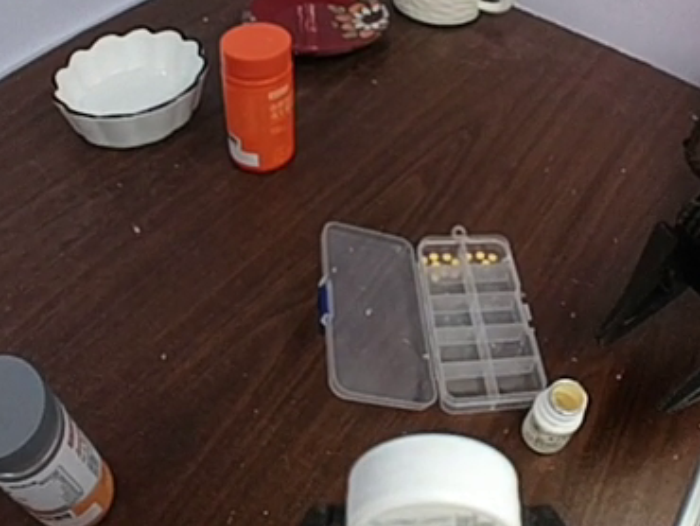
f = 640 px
Q1. Would the orange bottle at pixel 254,52 have to move rightward in the image to sit directly above or below the small white-capped plastic bottle at pixel 553,420?
A1. Yes.

Q2. Which way does the small white-capped plastic bottle at pixel 553,420 slide in the picture if it's pulled toward the orange bottle at pixel 254,52, right or left?
A2. Left.

Q3. If claim one is that the small white-capped plastic bottle at pixel 553,420 is narrower than the orange bottle at pixel 254,52 and claim two is that the small white-capped plastic bottle at pixel 553,420 is wider than the orange bottle at pixel 254,52, which is accurate, claim two or claim one?
A3. Claim one.

Q4. If this image were a map with north pointing down, which of the orange bottle at pixel 254,52 or the small white-capped plastic bottle at pixel 553,420 would lie further north?
A4. The small white-capped plastic bottle.

Q5. Comparing the orange bottle at pixel 254,52 with the small white-capped plastic bottle at pixel 553,420, is it an error to call the orange bottle at pixel 254,52 the larger one?
A5. No.

